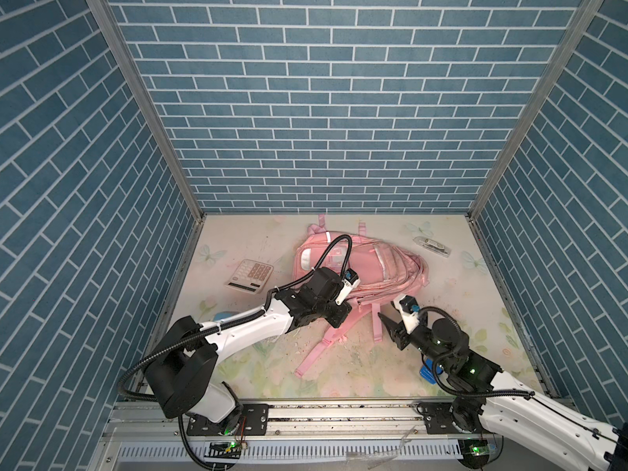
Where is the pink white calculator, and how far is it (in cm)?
(250, 276), 101.1 cm
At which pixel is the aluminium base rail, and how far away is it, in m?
(287, 423), 0.755 m
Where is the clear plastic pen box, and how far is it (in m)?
(436, 247), 1.114 m
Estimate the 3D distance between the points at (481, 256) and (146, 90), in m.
1.27
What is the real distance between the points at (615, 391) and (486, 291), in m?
0.40
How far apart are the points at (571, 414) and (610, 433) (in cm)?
4.7
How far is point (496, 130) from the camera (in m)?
0.99
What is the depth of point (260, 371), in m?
0.84
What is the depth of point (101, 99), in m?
0.74
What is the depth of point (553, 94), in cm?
85.3
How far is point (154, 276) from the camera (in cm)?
95.4
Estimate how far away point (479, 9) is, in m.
0.73
